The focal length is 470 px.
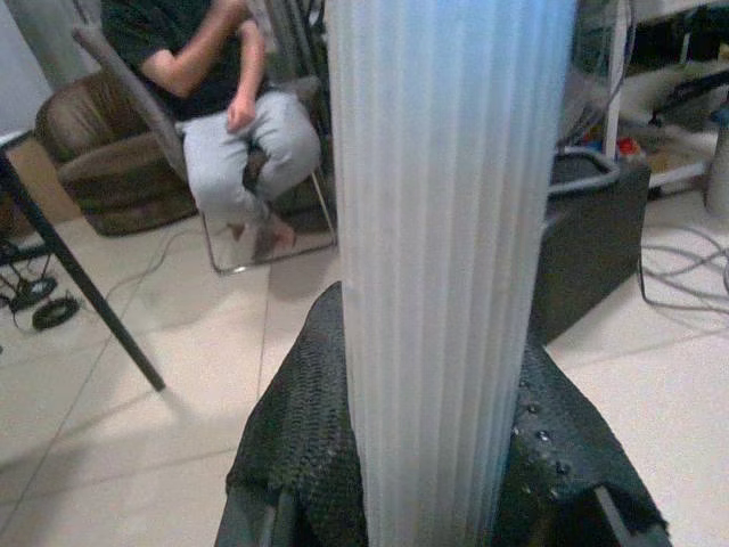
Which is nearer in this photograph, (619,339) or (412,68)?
(412,68)

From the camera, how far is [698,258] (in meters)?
1.166

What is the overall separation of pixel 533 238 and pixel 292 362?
0.038 meters

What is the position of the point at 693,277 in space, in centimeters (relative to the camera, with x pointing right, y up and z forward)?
(79.2, -1.7, 111.6)

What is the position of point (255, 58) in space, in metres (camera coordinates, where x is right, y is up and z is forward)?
(-0.333, 0.625, 1.355)

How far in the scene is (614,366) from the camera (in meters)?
0.967

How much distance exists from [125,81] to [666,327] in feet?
4.985

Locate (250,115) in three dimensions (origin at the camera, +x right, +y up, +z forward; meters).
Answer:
(-0.338, 0.442, 1.311)

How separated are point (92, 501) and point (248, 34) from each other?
50.08 inches

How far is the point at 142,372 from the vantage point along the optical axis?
1.145 metres

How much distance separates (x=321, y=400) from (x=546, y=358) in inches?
1.39

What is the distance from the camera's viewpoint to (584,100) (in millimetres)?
927

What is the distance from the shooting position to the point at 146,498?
0.942 meters

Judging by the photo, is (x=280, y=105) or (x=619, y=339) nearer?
(x=619, y=339)

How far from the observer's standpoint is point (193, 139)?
1.347 meters

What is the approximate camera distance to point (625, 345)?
100.2 cm

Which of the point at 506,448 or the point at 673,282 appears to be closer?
the point at 506,448

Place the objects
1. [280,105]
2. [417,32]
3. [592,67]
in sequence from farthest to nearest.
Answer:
1. [280,105]
2. [592,67]
3. [417,32]

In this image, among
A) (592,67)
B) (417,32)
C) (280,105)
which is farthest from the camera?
(280,105)

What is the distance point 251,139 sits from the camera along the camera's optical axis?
1.408 metres

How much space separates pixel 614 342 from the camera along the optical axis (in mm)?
1013

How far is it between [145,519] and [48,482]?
0.974 ft

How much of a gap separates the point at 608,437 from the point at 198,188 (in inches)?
52.16
